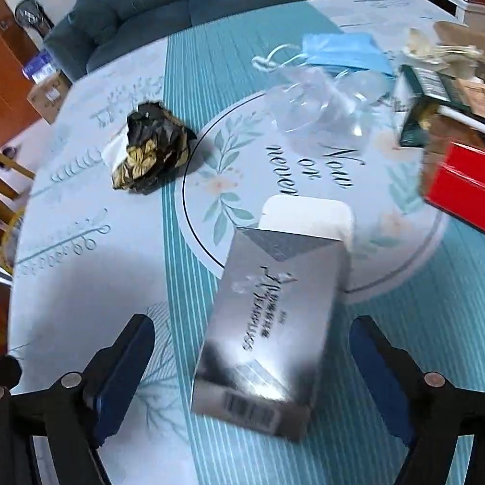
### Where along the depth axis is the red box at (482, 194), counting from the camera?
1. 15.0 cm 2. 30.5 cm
1

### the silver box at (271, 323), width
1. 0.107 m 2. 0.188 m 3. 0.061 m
3

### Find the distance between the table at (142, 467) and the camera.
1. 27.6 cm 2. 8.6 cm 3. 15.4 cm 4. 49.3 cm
3

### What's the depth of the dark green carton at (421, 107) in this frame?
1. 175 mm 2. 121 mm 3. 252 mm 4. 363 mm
1

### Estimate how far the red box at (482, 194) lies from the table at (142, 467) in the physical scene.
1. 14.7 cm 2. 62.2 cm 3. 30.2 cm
3

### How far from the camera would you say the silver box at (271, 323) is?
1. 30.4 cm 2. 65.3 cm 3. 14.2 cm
3

